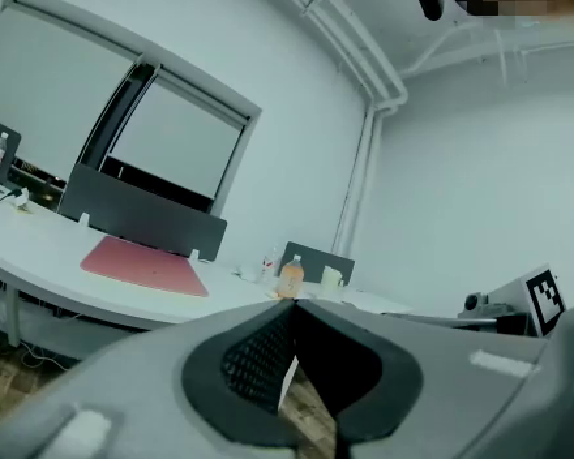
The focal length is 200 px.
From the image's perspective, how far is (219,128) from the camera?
1170 millimetres

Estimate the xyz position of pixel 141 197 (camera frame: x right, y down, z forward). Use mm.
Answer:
(-659, -130, 766)

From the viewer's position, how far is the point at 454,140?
4.427 ft

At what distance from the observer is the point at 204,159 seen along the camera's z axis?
1148 mm

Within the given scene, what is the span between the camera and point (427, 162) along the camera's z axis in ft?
4.982

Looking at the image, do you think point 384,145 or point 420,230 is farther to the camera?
point 384,145

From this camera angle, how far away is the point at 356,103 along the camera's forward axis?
5.681 ft

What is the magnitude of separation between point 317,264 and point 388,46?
255.1cm

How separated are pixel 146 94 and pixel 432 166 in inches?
88.94

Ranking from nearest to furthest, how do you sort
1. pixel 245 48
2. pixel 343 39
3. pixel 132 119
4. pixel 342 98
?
1. pixel 132 119
2. pixel 245 48
3. pixel 343 39
4. pixel 342 98

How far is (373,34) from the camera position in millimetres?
1477

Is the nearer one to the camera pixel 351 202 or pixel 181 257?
pixel 181 257

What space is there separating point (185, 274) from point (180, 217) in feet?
1.044

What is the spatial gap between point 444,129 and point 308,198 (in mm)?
1510

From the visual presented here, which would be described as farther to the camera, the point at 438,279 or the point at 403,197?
the point at 403,197

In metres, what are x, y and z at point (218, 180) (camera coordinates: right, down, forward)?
(-0.453, -0.317, 1.228)

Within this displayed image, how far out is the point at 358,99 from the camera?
5.728ft

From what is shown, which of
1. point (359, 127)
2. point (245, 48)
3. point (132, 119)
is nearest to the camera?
point (132, 119)

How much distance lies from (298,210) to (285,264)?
40.5cm

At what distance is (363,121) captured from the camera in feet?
5.989

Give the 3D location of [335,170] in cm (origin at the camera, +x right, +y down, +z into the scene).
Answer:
(42.9, -51.5, 163.5)

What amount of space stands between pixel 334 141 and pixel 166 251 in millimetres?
1513

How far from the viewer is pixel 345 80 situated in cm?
159.4
